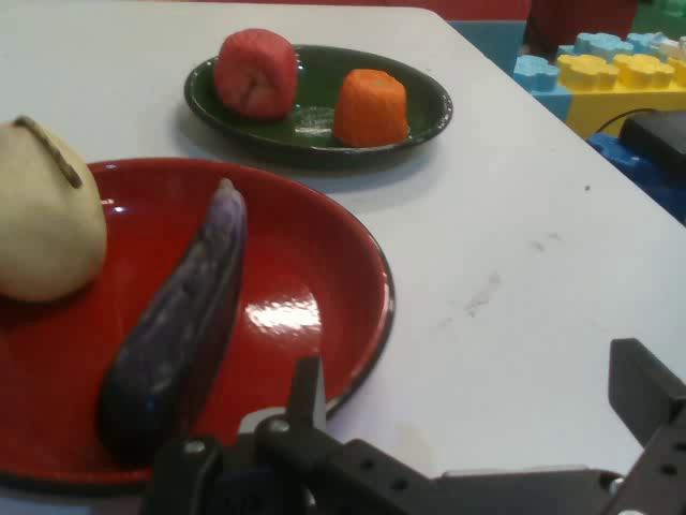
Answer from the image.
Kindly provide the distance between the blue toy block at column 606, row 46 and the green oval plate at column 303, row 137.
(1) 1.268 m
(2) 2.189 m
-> (1)
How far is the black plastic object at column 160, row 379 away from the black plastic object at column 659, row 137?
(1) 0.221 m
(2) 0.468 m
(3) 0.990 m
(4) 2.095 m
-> (3)
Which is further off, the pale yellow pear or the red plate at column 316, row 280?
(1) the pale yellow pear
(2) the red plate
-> (2)
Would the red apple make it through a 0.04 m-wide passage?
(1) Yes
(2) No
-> (2)
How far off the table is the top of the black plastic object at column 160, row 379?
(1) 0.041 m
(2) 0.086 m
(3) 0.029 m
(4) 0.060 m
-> (1)
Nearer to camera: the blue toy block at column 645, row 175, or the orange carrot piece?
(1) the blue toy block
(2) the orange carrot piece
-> (2)
